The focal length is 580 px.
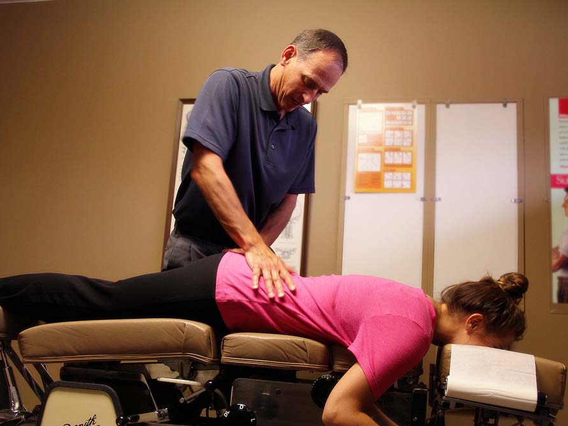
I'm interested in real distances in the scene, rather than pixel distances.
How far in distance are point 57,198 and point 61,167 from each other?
15cm

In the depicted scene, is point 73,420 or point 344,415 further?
point 73,420

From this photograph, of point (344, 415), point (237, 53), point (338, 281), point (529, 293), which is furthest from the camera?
point (237, 53)

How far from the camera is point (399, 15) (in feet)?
8.38

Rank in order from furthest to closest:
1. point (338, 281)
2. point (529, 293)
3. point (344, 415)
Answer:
point (529, 293)
point (338, 281)
point (344, 415)

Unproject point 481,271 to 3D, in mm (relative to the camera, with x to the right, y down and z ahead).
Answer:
(765, 228, 2267)

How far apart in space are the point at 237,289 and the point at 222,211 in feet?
0.80

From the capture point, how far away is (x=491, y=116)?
238cm

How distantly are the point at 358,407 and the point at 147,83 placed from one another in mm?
2023

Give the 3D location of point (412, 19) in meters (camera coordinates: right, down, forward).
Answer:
(0.56, -0.84, 2.54)

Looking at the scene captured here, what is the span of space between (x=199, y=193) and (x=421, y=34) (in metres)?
1.43

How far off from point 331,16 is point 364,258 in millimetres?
1102

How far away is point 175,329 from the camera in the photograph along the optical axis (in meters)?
1.26

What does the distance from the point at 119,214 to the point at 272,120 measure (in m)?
1.17

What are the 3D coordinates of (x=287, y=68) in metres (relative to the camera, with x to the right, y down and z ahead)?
(0.01, -0.40, 1.62)

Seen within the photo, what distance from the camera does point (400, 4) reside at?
101 inches

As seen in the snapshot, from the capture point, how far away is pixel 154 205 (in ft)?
8.37

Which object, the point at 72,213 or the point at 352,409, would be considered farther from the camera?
the point at 72,213

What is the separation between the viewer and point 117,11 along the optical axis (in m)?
2.82

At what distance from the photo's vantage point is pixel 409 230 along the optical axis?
2330mm

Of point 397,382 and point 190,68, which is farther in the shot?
point 190,68

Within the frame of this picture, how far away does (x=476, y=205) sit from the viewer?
233 cm

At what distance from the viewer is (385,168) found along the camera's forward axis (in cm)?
240
